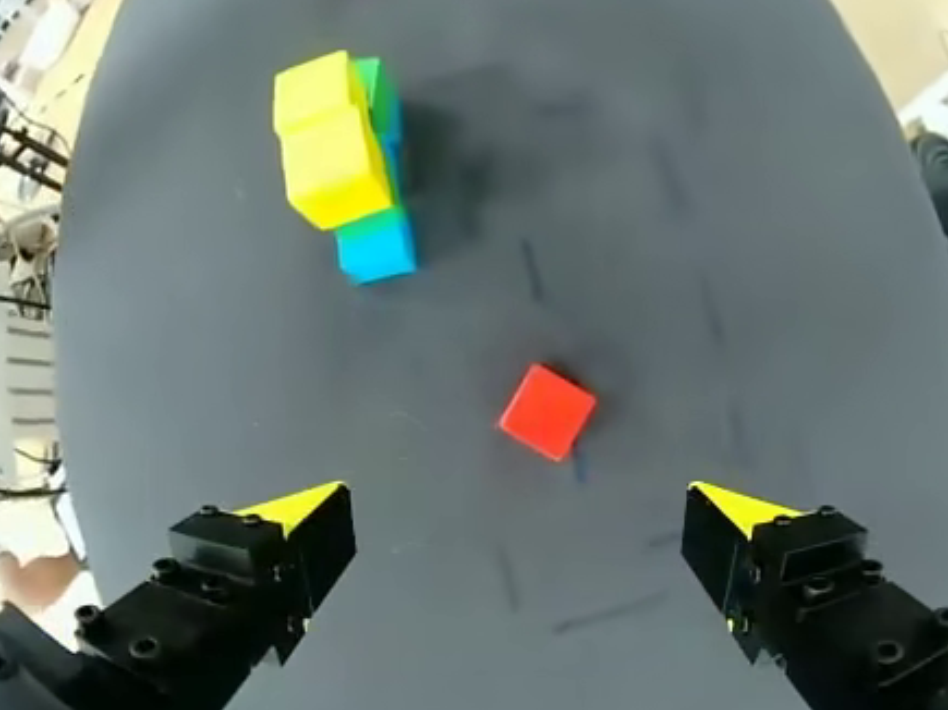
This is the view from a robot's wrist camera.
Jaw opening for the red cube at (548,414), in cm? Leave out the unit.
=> 3.0
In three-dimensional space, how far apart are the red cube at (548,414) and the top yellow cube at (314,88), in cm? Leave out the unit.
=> 15.8
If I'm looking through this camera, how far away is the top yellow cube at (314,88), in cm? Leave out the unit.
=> 13.8
